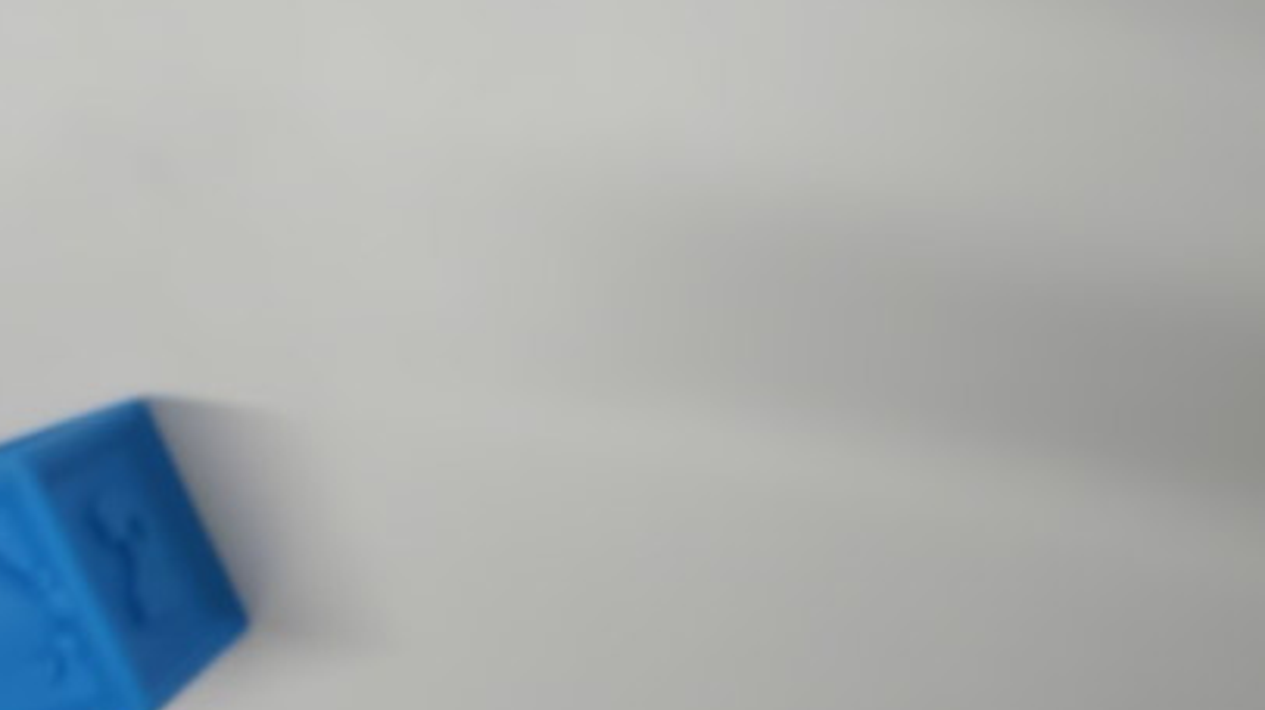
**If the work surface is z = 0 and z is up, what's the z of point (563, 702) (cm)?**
0.0 centimetres

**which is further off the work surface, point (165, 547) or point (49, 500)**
Point (49, 500)

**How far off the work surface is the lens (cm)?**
32.0 centimetres

